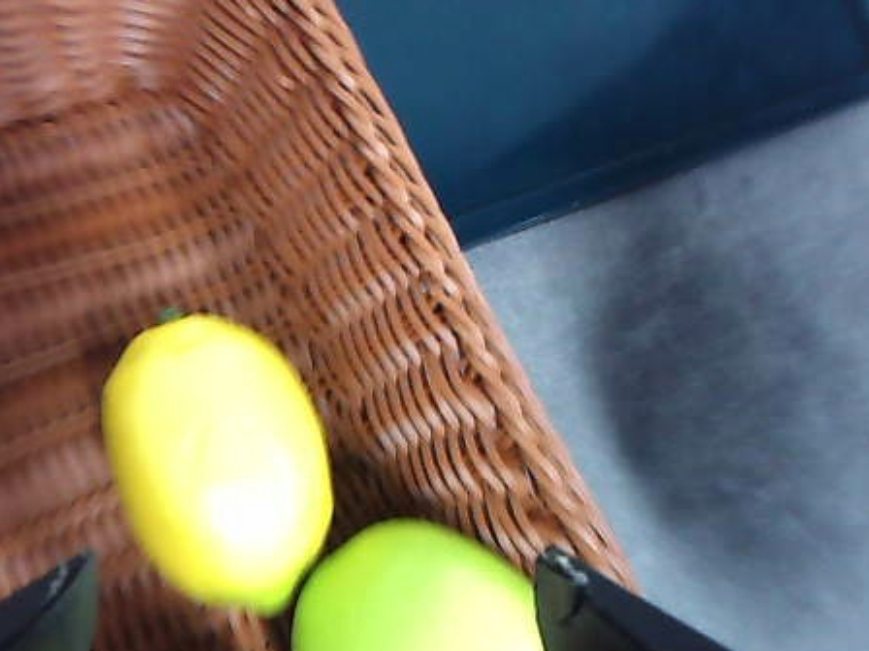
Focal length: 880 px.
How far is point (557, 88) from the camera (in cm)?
33.6
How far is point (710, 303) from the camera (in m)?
0.34
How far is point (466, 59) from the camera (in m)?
0.33
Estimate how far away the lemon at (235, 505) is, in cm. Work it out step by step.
True span ≈ 8.0 cm
Edge pixels: (173, 320), (271, 612)
Apparent span = √((271 − 173)² + (612 − 320)²) = 308 px
Distance = focal length × true span ÷ apparent span = 880 × 8.0 ÷ 308 = 22.9 cm
